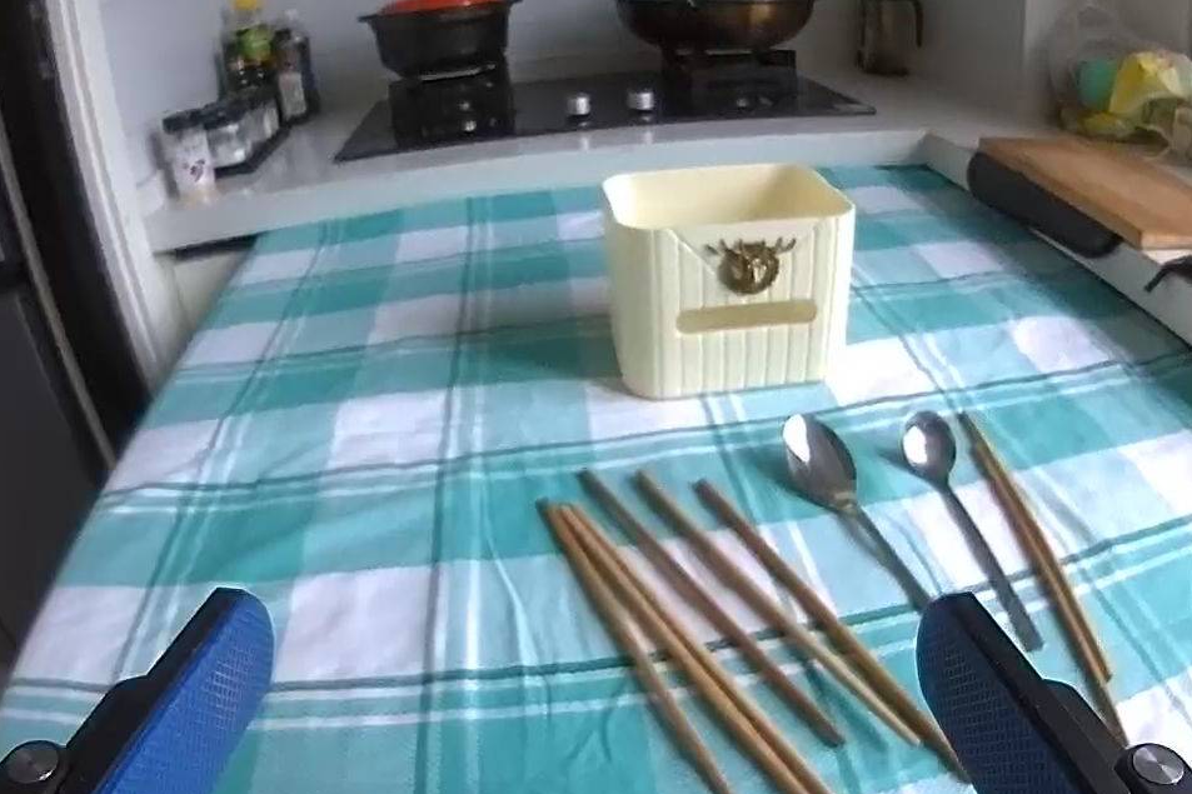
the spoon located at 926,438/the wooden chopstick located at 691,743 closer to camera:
the wooden chopstick
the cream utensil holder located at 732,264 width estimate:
6.4 inches
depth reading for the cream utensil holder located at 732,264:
19.0 inches
